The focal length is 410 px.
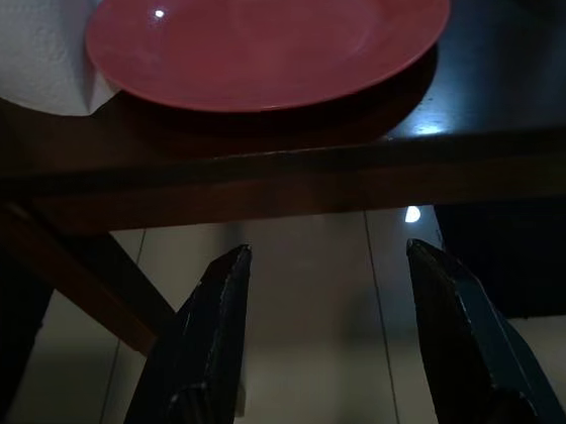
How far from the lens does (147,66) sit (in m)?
0.235

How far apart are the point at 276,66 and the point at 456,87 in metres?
0.104

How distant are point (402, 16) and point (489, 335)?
220 mm

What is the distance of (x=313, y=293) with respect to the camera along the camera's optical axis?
89.1cm

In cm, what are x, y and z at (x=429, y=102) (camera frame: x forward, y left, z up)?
(20.8, -7.5, 5.7)

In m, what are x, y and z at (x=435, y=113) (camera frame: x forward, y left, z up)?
(0.203, -0.077, 0.050)

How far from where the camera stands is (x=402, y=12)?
0.241m

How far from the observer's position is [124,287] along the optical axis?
1.126ft

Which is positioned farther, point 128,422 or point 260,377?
point 260,377

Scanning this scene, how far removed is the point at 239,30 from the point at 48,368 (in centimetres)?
86.8

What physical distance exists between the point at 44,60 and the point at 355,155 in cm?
17.2

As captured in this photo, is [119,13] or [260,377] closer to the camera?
[119,13]

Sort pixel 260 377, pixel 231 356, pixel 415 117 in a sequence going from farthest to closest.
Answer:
pixel 260 377 > pixel 415 117 > pixel 231 356

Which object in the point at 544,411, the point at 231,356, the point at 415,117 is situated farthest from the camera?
the point at 415,117

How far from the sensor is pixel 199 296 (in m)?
0.086

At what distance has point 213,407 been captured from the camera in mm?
70

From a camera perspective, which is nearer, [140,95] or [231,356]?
[231,356]

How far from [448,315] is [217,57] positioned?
8.83 inches

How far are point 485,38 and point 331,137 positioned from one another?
0.389 ft

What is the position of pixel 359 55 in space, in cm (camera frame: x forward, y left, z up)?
(23.5, -4.4, 9.1)

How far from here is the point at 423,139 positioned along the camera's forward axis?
0.644ft

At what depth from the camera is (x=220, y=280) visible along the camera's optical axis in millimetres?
90

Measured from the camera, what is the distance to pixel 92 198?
23.1cm
